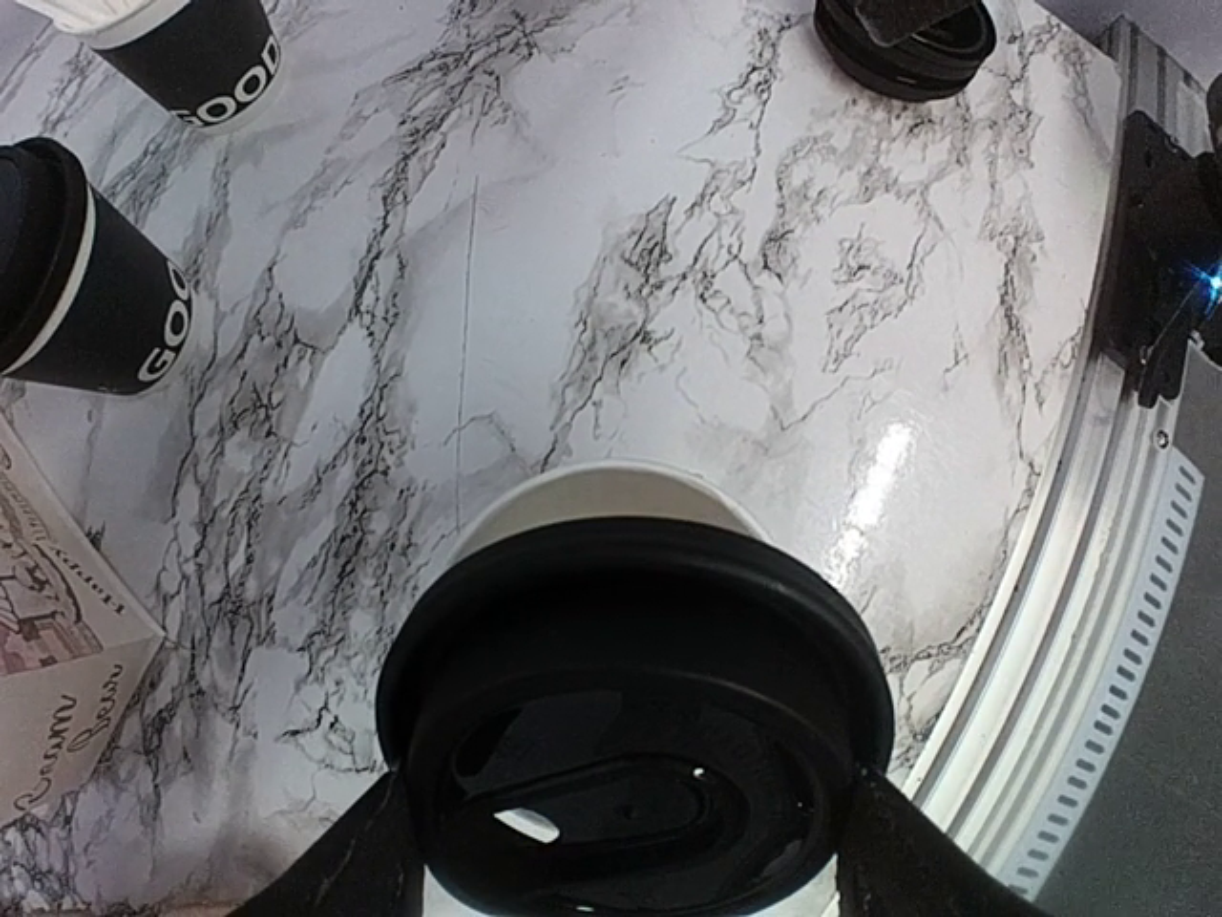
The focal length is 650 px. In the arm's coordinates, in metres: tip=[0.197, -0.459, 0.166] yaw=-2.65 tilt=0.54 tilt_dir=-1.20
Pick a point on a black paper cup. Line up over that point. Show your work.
Black paper cup: at (100, 316)
Going straight down, the gripper lands at: (629, 807)
Gap right in the image ~ -0.182 m
Gap up in the image ~ 0.120 m
Image right, in the arm's axes = (cos(yaw), sin(yaw)) = (cos(-2.65), sin(-2.65)) = (-0.882, -0.472)
Image up, in the arm's axes = (-sin(yaw), cos(yaw)) = (0.472, -0.882)
Move = gap right * image right + gap up * image up = -0.182 * (-0.882, -0.472) + 0.120 * (0.472, -0.882) = (0.217, -0.020) m
Goal = tip + move = (0.197, -0.459) + (0.217, -0.020) = (0.414, -0.479) m
Distance to move = sqrt(0.217**2 + (-0.020)**2) = 0.218 m
Already lined up (within 0.02 m)? 0.218 >= 0.02, so no
